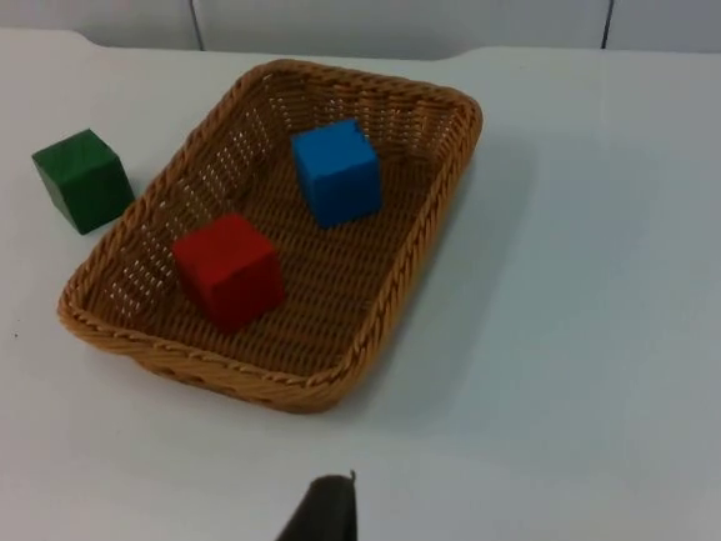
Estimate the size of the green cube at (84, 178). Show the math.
Actual size ~ 6.7 cm
Endpoints: (67, 139), (105, 223)
Size in pixels = sqrt((105 - 67)**2 + (223 - 139)**2) = 92 px
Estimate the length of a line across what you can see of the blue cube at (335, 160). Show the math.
Actual size ~ 6.8 cm
Endpoints: (325, 127), (353, 219)
Size in pixels = sqrt((353 - 325)**2 + (219 - 127)**2) = 96 px
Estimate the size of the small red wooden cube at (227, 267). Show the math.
Actual size ~ 6.6 cm
Endpoints: (204, 227), (257, 317)
Size in pixels = sqrt((257 - 204)**2 + (317 - 227)**2) = 104 px
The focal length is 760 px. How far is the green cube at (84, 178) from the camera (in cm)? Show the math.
Depth = focal length * actual size / size in pixels = 760 * 6.7 / 92 = 55.3 cm
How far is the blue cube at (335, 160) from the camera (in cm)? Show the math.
Depth = focal length * actual size / size in pixels = 760 * 6.8 / 96 = 53.8 cm
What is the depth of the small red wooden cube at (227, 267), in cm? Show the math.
Depth = focal length * actual size / size in pixels = 760 * 6.6 / 104 = 48.2 cm
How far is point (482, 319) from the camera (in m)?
0.511
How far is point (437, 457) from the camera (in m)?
0.444
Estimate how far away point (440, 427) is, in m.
0.457
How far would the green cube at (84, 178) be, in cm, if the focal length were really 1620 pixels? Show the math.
Depth = focal length * actual size / size in pixels = 1620 * 6.7 / 92 = 118.0 cm
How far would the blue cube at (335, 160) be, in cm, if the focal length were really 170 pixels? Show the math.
Depth = focal length * actual size / size in pixels = 170 * 6.8 / 96 = 12.0 cm
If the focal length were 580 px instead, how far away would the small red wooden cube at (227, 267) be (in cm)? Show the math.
Depth = focal length * actual size / size in pixels = 580 * 6.6 / 104 = 36.8 cm
